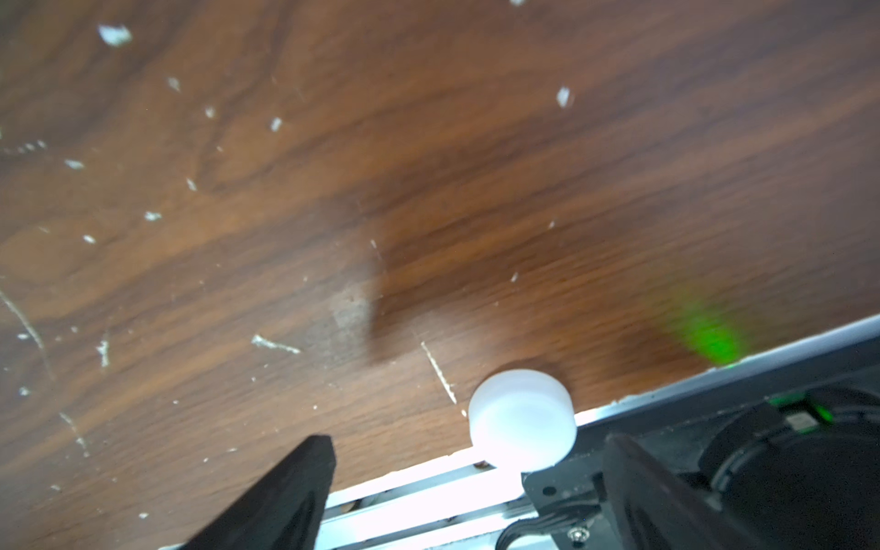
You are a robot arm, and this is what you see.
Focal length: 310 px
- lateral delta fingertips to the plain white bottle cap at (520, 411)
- Right by 2 cm
